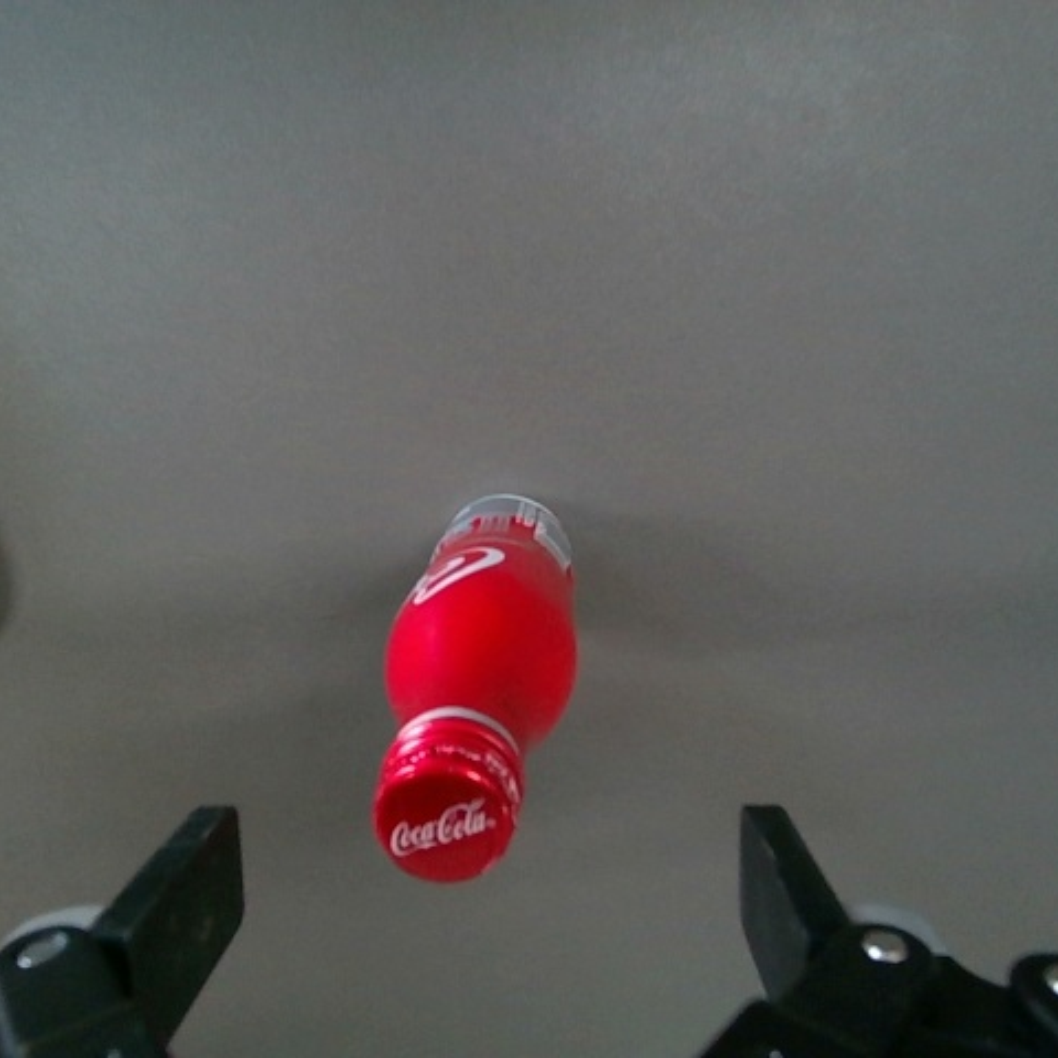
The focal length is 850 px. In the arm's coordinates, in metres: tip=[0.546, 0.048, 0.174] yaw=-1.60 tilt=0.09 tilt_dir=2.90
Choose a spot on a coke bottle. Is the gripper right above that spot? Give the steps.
Coke bottle: at (474, 671)
Spot straight below the gripper: (481, 822)
Error right in the picture ~ -0.003 m
Error up in the picture ~ 0.017 m
Picture right, in the arm's axes = (cos(yaw), sin(yaw)) = (cos(-1.60), sin(-1.60)) = (-0.029, -1.000)
Picture up, in the arm's axes = (-sin(yaw), cos(yaw)) = (1.000, -0.029)
Move = error right * picture right + error up * picture up = -0.003 * (-0.029, -1.000) + 0.017 * (1.000, -0.029) = (0.017, 0.003) m
Target = tip + move = (0.546, 0.048) + (0.017, 0.003) = (0.563, 0.051) m
Length of the move = sqrt(0.017**2 + 0.003**2) = 0.017 m
Lined up (within 0.02 m)? 0.017 < 0.02, so yes
